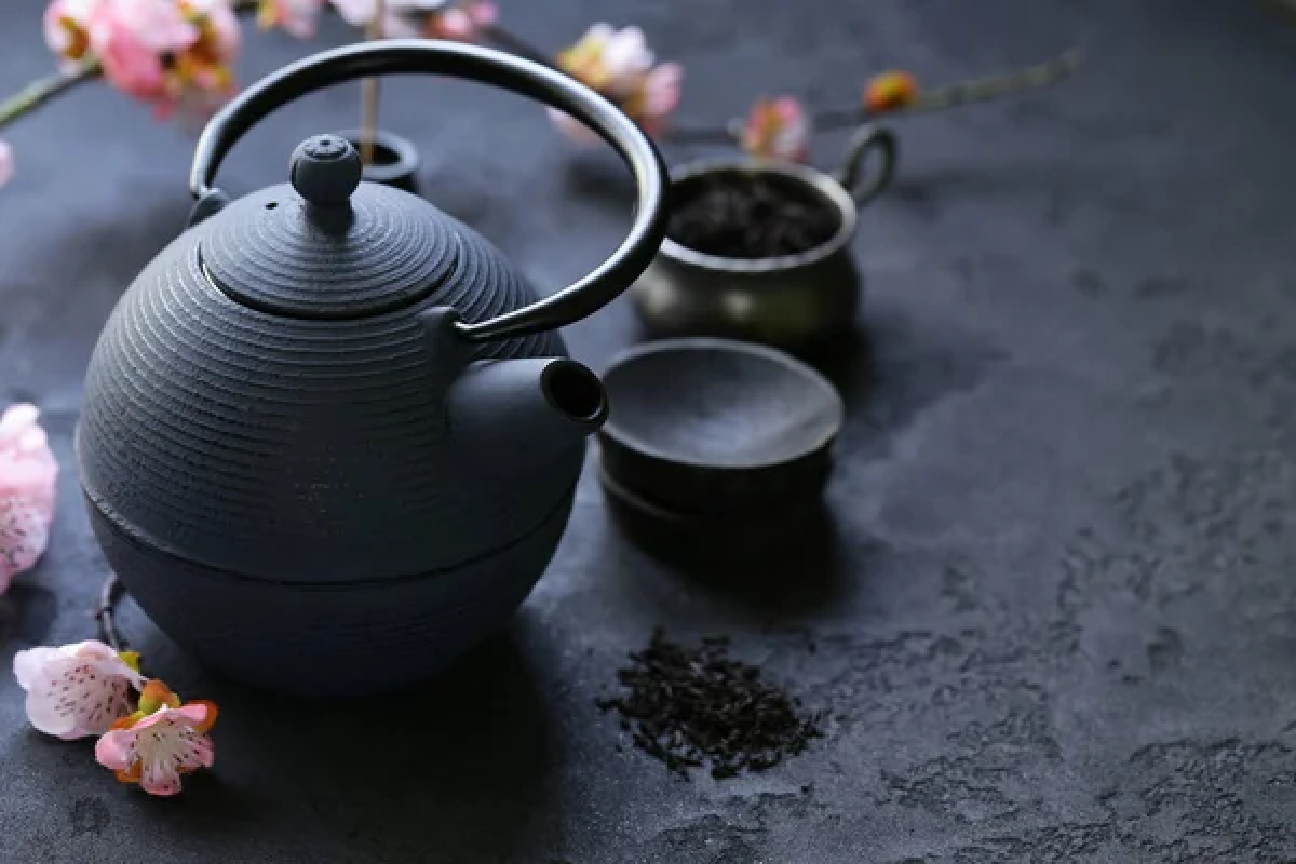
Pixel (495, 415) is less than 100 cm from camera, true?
yes
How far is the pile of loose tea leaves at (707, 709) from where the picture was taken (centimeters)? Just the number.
72.6
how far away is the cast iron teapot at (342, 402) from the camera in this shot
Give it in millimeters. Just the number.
651
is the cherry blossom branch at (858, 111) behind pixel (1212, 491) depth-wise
yes
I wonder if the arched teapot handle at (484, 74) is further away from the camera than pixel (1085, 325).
no
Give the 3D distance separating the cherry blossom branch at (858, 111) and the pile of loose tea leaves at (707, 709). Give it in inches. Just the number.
15.5
